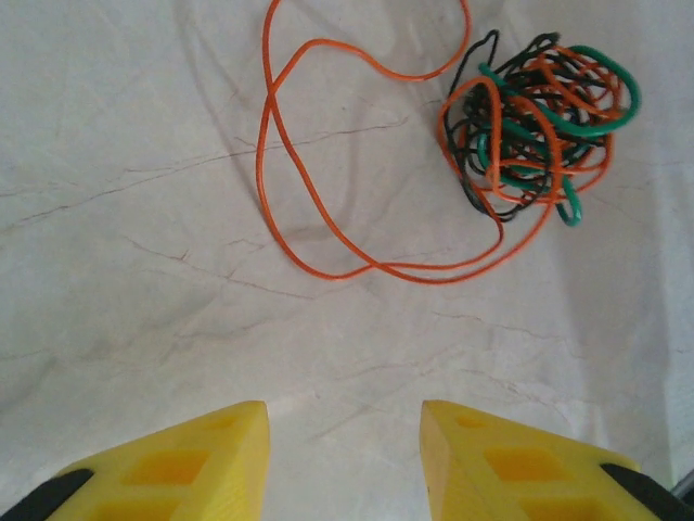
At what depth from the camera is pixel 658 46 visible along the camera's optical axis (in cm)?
26.1

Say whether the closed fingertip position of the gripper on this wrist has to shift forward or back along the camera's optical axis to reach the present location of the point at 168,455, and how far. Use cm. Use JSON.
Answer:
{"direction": "back", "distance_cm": 2.3}

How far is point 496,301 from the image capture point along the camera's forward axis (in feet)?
0.646

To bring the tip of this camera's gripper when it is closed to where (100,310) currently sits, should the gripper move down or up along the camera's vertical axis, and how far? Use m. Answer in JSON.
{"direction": "up", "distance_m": 0.023}

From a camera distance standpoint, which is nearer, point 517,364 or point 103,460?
point 103,460

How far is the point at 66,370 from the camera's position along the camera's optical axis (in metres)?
0.106

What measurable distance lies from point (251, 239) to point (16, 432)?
7.5 cm

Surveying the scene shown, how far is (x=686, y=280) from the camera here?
1.050 ft

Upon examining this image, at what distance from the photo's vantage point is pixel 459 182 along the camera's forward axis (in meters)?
0.176

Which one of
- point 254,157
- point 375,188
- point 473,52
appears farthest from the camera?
point 473,52

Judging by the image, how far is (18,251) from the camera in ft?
0.324

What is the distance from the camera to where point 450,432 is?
7.4 cm

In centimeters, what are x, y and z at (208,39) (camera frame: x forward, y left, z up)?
(11.8, 3.7, 6.2)

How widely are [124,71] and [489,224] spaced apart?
150 mm

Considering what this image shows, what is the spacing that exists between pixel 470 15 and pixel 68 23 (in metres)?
0.143

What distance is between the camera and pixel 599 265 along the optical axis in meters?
0.246

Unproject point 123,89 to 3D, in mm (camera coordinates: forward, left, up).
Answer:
(107, 55, 44)

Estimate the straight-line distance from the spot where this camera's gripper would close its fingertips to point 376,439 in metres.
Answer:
0.080

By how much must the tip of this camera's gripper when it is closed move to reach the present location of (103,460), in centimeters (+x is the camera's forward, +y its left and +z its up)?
(-2.7, 3.8, 0.4)

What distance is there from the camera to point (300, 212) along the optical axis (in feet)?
0.453

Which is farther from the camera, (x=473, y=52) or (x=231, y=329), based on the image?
(x=473, y=52)

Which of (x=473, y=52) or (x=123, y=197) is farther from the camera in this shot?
(x=473, y=52)

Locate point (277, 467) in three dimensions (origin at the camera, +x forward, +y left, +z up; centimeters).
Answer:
(14.1, 2.1, -6.8)

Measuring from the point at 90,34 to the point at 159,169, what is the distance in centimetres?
3.5

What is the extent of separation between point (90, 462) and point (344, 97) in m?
0.123

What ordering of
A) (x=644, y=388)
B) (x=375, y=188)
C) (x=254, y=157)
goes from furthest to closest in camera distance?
(x=644, y=388) → (x=375, y=188) → (x=254, y=157)
